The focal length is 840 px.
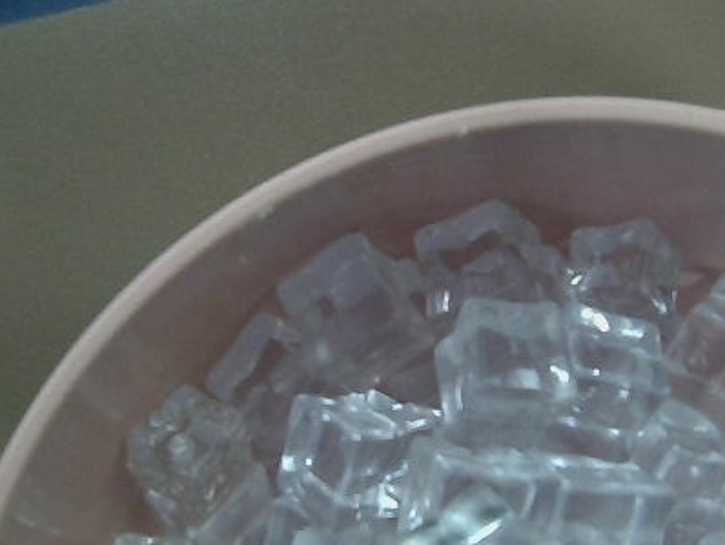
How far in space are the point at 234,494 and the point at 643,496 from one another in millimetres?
86

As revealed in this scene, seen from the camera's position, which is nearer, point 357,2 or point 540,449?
point 540,449

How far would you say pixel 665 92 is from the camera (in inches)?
9.05

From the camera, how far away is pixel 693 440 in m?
0.177

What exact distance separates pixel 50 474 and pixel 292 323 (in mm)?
60

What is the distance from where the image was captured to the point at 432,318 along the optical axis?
176 mm

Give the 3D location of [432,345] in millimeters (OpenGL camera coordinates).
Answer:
(15, -15, -176)

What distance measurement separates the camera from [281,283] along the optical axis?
0.176m

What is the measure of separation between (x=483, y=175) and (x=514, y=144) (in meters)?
0.015

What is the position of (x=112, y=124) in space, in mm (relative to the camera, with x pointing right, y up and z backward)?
(-65, 39, -219)

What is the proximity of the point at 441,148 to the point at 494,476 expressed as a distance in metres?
0.070

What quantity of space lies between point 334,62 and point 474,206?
0.070 meters

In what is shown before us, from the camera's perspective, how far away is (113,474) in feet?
0.552

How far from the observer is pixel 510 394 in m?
0.169

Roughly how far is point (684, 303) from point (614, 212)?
1.02 inches

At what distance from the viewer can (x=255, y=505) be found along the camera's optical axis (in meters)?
0.179

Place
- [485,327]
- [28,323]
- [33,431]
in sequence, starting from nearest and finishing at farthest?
[33,431], [485,327], [28,323]

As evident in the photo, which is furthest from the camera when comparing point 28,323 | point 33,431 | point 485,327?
point 28,323

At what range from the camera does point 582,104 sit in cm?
12.9

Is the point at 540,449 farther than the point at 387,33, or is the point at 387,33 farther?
the point at 387,33

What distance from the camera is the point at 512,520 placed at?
0.160m

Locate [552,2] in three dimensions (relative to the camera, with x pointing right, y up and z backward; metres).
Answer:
(0.050, 0.071, -0.226)

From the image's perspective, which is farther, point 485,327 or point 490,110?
point 485,327
